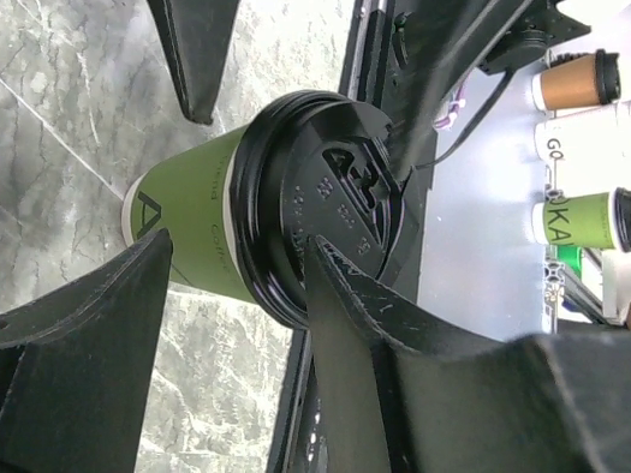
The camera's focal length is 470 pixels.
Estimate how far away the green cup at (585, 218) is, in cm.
64.5
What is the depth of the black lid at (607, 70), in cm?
70.0
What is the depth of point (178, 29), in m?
0.164
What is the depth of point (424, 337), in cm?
7.0
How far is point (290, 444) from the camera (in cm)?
31.0
